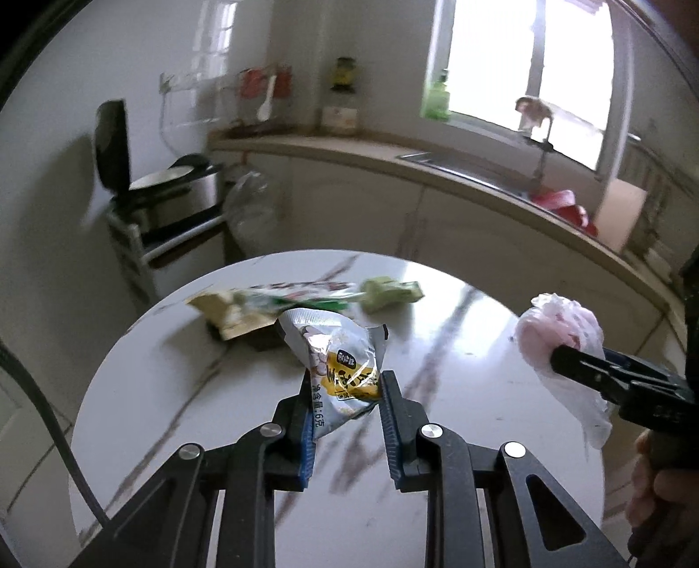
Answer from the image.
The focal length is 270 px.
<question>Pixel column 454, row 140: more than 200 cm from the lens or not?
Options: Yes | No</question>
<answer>No</answer>
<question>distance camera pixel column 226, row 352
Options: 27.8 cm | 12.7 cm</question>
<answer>27.8 cm</answer>
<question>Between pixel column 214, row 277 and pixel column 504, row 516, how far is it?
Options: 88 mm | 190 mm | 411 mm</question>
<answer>411 mm</answer>
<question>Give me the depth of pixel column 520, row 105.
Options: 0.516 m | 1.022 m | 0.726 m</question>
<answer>0.726 m</answer>
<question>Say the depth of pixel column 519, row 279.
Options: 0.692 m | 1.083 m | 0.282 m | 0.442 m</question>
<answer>0.692 m</answer>
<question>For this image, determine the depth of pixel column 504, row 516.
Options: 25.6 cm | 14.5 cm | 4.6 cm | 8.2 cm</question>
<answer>4.6 cm</answer>
